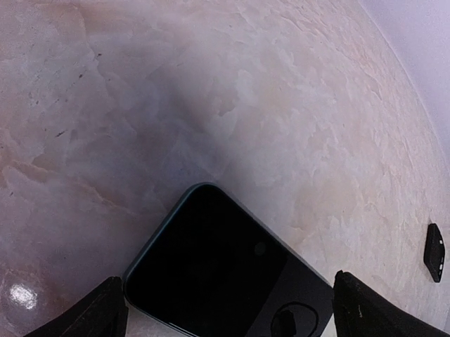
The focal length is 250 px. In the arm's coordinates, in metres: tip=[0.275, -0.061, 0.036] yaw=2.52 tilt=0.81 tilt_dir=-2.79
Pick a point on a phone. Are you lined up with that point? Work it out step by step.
Phone: at (213, 275)
Where the gripper would land if lowered vertically: (203, 279)
Error right in the image ≈ 0.006 m
Error up in the image ≈ 0.002 m
Image right, in the arm's axes = (cos(yaw), sin(yaw)) = (cos(2.52), sin(2.52)) = (-0.813, 0.582)
Image up, in the arm's axes = (-sin(yaw), cos(yaw)) = (-0.582, -0.813)
Move = error right · image right + error up · image up = 0.006 · (-0.813, 0.582) + 0.002 · (-0.582, -0.813) = (-0.006, 0.002) m
Goal = tip + move = (0.275, -0.061) + (-0.006, 0.002) = (0.269, -0.059) m
Length of the move = √((-0.006)² + 0.002²) = 0.006 m
Lined up (within 0.02 m)? 0.006 < 0.02, so yes
